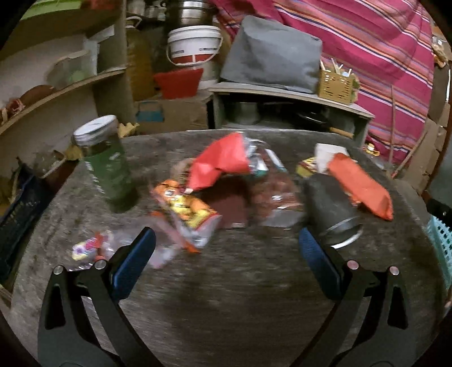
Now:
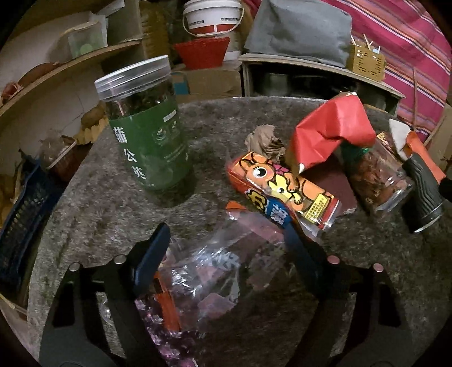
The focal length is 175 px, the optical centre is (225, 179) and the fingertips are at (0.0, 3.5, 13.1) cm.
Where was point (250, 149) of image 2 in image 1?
[171, 176]
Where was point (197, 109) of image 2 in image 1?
[154, 141]
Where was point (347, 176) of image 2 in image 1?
[245, 197]
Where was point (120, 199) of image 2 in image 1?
[91, 206]
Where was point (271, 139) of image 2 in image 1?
[184, 170]
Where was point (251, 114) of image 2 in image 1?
[193, 146]
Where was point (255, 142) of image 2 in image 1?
[177, 171]
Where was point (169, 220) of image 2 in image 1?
[117, 221]
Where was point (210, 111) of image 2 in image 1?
[163, 144]
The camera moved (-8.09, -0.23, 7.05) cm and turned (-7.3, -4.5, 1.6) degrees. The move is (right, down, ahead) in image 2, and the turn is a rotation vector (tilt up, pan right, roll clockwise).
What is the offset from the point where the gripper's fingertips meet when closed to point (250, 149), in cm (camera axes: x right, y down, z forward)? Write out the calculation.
Same point in image 1: (171, 176)
Lens distortion: small
Corrected for the turn = (171, 176) rotated by (7.3, 4.5, -1.6) degrees = (185, 155)
Parallax in x = 185 − 250 = -65 px
Pixels from centre = 185 − 225 = -40 px
Depth = (focal length × move right − pixels from centre × move ahead) / parallax = (175 × (-8.09) − (-40) × 7.05) / (-65) = (-1415.75 − (-282)) / (-65) = -1133.75 / (-65) = 17.4 cm
Right of the camera = (x − centre x) × depth / focal length = (250 − 225) × 17.4 / 175 = 2.5 cm
Down from the camera = (y − centre y) × depth / focal length = (149 − 179) × 17.4 / 175 = -3.0 cm
From the fingertips = (right, down, depth) − fingertips = (2.5, -3.0, 17.4) − (0.0, 3.5, 13.1) = (2.5, -6.5, 4.3) cm
Would closing now pinch that exact spot? no
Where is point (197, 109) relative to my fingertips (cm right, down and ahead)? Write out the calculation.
Same point in image 1: (154, 141)
Lens distortion: too large to triangulate
Depth ≈ 28.7 cm
Right of the camera ≈ -5.0 cm
Down from the camera ≈ -12.4 cm
From the fingertips = (right, down, depth) − fingertips = (-5.0, -12.4, 28.7) − (0.0, 3.5, 13.1) = (-5.0, -15.9, 15.6) cm
Would closing now pinch that exact spot? no
